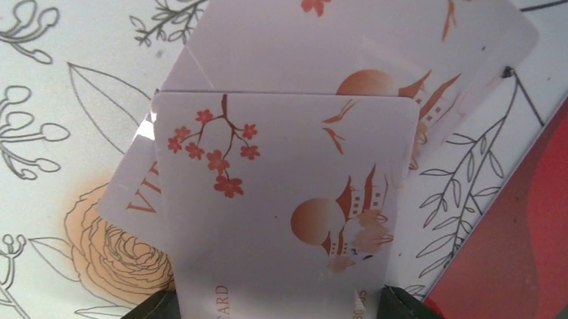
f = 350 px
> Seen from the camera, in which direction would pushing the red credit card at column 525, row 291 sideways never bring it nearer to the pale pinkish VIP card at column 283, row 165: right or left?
right
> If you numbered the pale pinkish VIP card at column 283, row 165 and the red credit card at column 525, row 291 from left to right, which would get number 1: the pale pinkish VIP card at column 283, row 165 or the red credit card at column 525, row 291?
the pale pinkish VIP card
